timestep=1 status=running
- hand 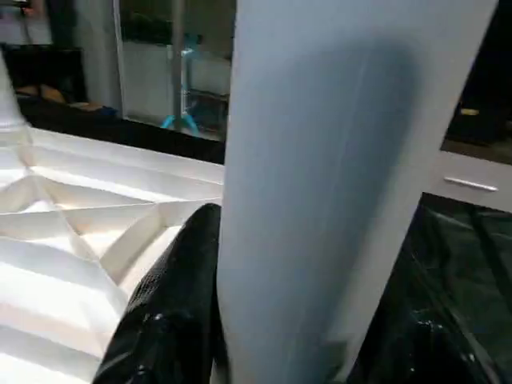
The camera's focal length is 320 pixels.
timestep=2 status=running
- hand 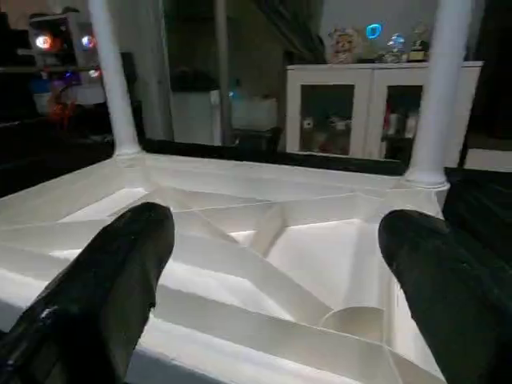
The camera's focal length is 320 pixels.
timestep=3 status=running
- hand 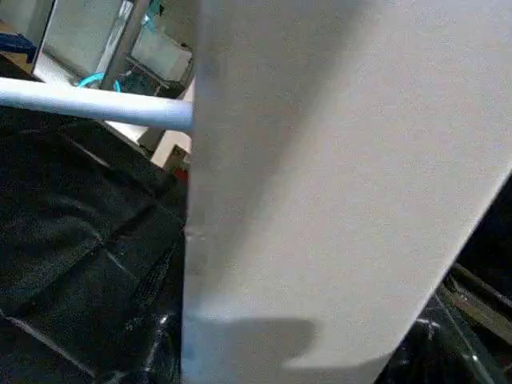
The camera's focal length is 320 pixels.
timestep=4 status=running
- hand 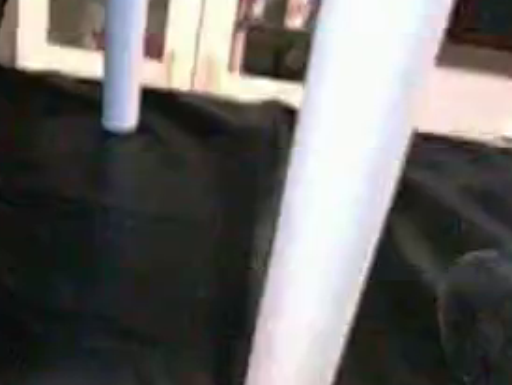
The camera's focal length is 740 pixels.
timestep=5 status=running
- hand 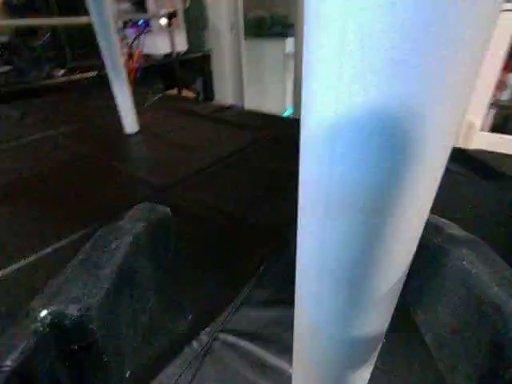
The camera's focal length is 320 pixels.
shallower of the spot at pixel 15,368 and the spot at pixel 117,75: The spot at pixel 15,368
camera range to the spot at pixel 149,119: 735 millimetres
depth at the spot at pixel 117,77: 517 millimetres
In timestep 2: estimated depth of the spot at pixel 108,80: 534 millimetres
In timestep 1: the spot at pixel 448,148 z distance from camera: 1231 millimetres
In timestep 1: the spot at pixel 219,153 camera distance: 604 millimetres
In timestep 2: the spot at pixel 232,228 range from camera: 363 millimetres
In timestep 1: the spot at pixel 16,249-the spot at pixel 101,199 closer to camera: The spot at pixel 16,249
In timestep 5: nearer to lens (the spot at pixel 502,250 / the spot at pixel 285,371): The spot at pixel 285,371
